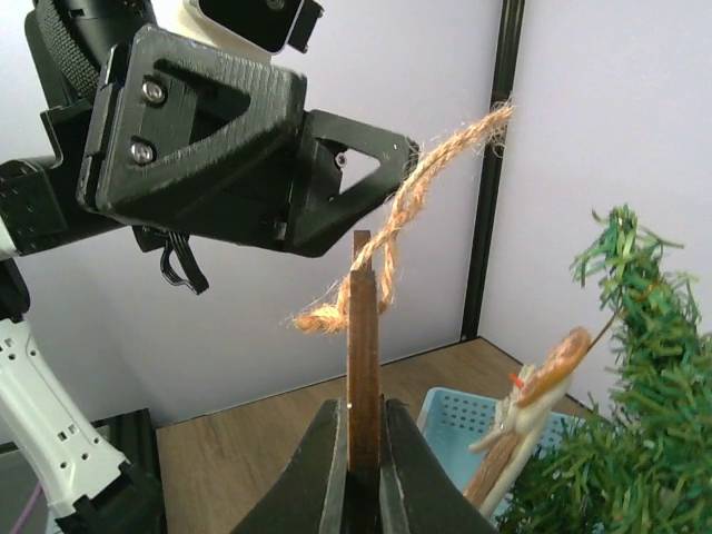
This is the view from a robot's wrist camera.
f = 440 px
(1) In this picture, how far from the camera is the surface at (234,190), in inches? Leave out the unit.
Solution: 7.0
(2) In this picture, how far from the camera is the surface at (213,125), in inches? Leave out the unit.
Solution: 6.2
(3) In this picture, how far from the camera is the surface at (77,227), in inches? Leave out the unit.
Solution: 10.3
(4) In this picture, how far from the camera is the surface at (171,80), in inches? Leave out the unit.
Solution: 5.8
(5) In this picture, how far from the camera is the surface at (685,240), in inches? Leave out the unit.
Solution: 24.7
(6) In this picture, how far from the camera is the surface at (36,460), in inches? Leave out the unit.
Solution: 16.1
